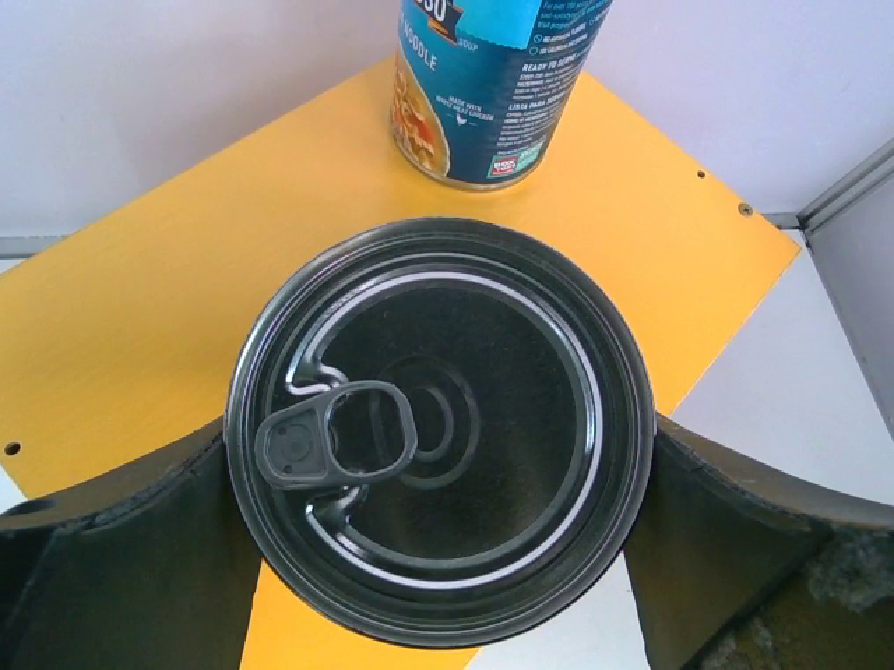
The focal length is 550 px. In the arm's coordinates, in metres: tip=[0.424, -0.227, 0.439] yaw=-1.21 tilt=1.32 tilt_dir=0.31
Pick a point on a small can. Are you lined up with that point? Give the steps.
Small can: pixel (489, 69)
Going straight down, the gripper lands at: (443, 403)
Error right in the picture ≈ 0.019 m
Error up in the picture ≈ 0.134 m
Picture right, in the arm's axes = (cos(yaw), sin(yaw)) = (cos(-1.21), sin(-1.21)) = (0.353, -0.936)
Picture up, in the arm's axes = (-sin(yaw), cos(yaw)) = (0.936, 0.353)
Move = error right * picture right + error up * picture up = 0.019 * (0.353, -0.936) + 0.134 * (0.936, 0.353) = (0.132, 0.030) m
Goal = tip + move = (0.424, -0.227) + (0.132, 0.030) = (0.556, -0.197) m
Distance to move = sqrt(0.132^2 + 0.030^2) = 0.135 m
Lined up (within 0.02 m)? 0.135 >= 0.02, so no
